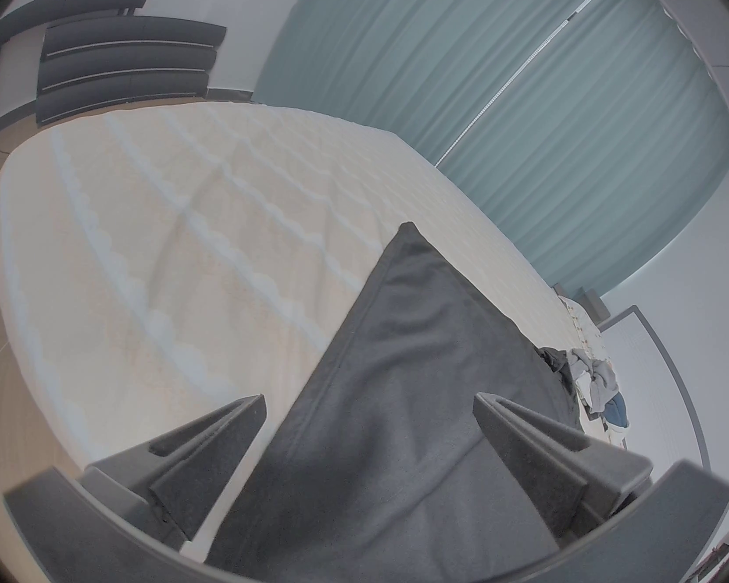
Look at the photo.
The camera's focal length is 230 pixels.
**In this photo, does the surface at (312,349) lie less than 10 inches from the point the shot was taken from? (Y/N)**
Y.

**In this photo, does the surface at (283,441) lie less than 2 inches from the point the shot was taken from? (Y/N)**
N.

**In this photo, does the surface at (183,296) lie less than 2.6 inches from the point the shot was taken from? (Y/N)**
N.

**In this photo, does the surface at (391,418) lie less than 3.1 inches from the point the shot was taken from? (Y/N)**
N.

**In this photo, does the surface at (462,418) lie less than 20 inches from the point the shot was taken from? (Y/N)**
Y.

